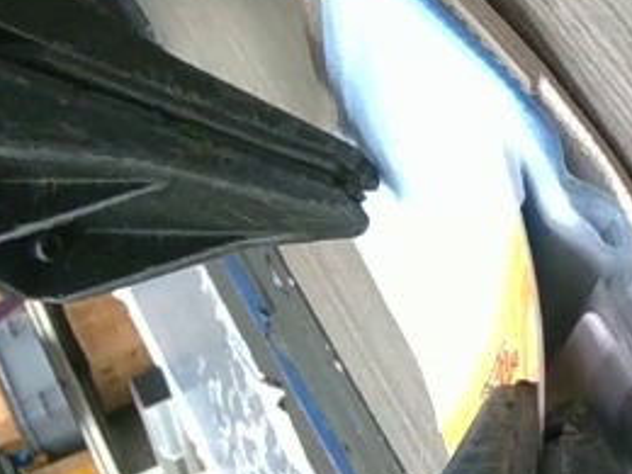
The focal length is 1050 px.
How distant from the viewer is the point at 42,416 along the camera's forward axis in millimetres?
3999

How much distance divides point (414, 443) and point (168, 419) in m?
0.642

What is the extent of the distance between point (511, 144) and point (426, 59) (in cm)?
2.4

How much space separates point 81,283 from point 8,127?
5.3cm

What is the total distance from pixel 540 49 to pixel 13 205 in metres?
0.117

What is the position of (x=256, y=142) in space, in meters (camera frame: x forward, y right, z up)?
(0.200, -0.010, 0.017)

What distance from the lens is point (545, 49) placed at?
141 mm

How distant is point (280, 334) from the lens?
0.387m

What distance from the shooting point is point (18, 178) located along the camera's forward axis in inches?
8.57

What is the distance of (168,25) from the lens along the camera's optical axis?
365mm

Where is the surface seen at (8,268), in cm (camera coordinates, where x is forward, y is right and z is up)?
(23.1, -5.9, -0.7)

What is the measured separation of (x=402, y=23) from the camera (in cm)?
16.7

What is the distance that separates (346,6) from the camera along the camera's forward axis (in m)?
0.184

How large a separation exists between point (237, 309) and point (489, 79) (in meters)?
0.291

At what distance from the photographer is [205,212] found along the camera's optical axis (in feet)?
0.693

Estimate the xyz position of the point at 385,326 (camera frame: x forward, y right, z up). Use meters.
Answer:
(0.264, 0.018, -0.022)

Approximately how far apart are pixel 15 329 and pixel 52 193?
4002 millimetres

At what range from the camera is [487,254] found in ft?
0.556
